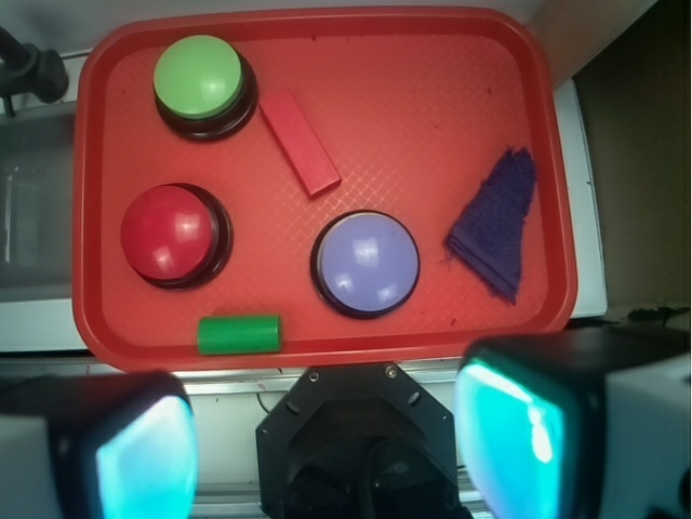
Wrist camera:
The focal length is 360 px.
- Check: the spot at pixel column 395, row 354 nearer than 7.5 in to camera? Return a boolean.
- false
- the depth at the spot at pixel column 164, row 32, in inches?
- The distance between the lens and the spot at pixel column 164, row 32 is 11.4 in.
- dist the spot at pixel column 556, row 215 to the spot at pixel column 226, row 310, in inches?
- distance from the spot at pixel column 556, row 215 to the spot at pixel column 226, row 310 is roughly 11.0 in
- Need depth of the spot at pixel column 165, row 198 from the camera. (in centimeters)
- The distance from the camera to the spot at pixel column 165, row 198 is 25.7 cm.
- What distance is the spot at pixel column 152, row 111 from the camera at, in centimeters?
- From where the picture was taken, the spot at pixel column 152, row 111 is about 29.4 cm away.
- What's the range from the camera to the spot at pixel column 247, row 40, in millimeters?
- The distance between the lens and the spot at pixel column 247, row 40 is 299 mm.
